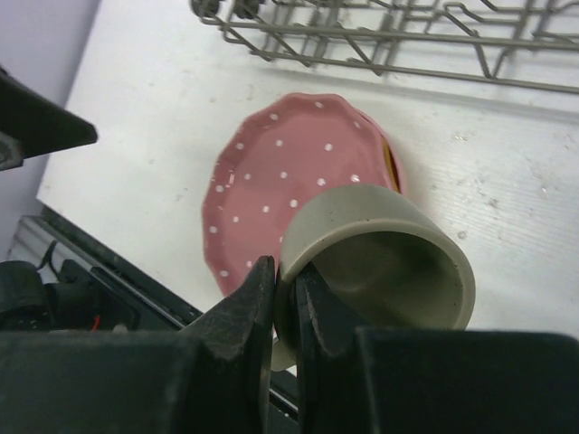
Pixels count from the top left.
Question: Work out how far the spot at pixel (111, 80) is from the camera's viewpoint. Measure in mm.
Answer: Roughly 634 millimetres

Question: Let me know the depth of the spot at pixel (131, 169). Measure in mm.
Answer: Roughly 567 millimetres

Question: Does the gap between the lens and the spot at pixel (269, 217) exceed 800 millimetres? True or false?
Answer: False

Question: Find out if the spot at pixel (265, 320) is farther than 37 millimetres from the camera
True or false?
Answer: True

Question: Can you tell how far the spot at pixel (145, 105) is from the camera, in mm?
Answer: Roughly 572 millimetres

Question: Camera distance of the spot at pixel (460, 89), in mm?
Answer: Roughly 330 millimetres

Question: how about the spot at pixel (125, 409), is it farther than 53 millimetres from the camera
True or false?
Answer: False

